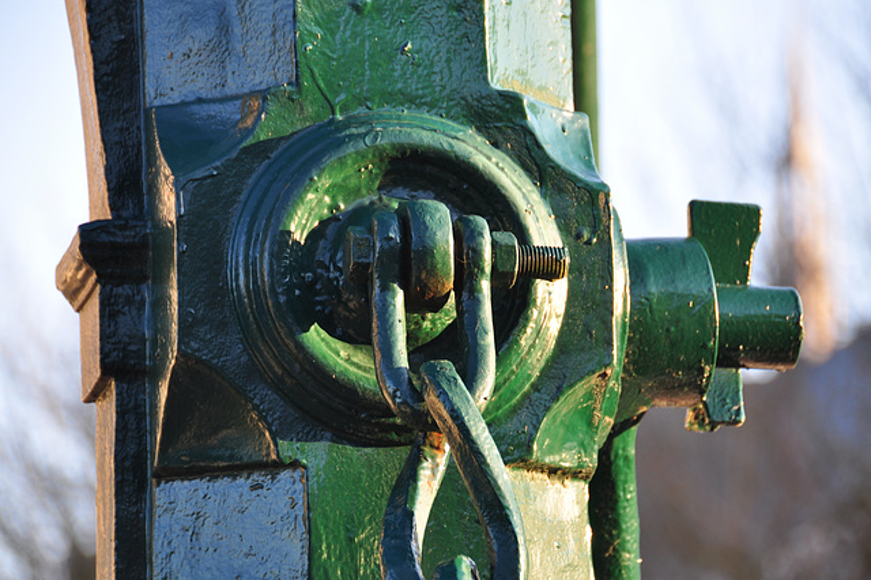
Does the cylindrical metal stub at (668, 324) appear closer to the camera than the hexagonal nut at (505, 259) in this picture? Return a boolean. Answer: false
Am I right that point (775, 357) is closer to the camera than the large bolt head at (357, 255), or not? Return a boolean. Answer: false
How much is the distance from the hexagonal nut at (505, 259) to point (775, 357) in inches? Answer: 7.1
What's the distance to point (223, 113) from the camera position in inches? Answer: 24.6
